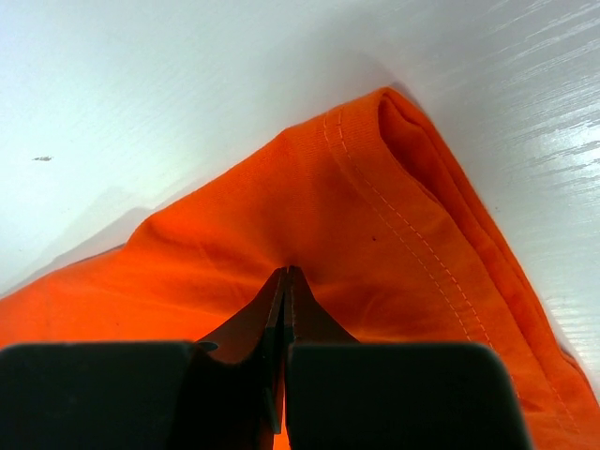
Q1. Could you estimate how far the spot at (x=63, y=273) is from the camera? A rough figure will do.
A1. Roughly 214 mm from the viewpoint.

Q2. At what distance from the camera does the spot at (x=281, y=22) appear? A rough figure will do.
A2. Around 102 mm.

Q3. Tell me how far it is between the spot at (x=364, y=277) and the spot at (x=238, y=41). A rough figure will do.
A3. Around 87 mm.

Q4. How far is the spot at (x=364, y=277) from where the picture was taken? A rough figure will do.
A4. 133 mm, roughly.

Q5. Could you estimate how far the spot at (x=365, y=255) is from the camera? A rough figure will do.
A5. Maybe 127 mm.

Q6. Depth estimate for the spot at (x=238, y=41), please. A rough figure will do.
A6. Its depth is about 110 mm.

Q7. The spot at (x=322, y=101) is how far from the camera? A rough figure will do.
A7. Its depth is about 112 mm.

Q8. Tell me how far into the scene the spot at (x=321, y=229) sits, measured from the camera. A rough figure will do.
A8. Estimated at 126 mm.

